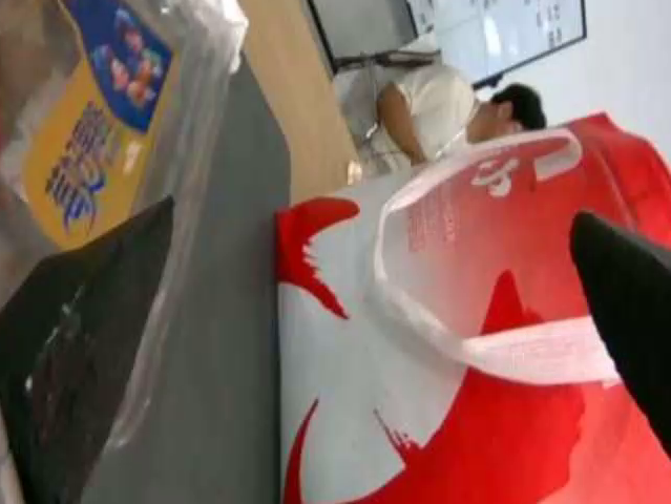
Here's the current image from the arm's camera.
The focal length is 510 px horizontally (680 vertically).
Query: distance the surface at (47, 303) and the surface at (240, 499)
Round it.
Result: 26 centimeters
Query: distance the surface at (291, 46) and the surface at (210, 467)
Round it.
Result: 44 centimeters
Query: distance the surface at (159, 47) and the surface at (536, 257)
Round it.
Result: 25 centimeters
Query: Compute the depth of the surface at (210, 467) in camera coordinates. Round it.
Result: 30 centimeters
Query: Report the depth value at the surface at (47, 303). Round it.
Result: 8 centimeters
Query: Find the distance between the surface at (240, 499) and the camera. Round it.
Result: 32 centimeters
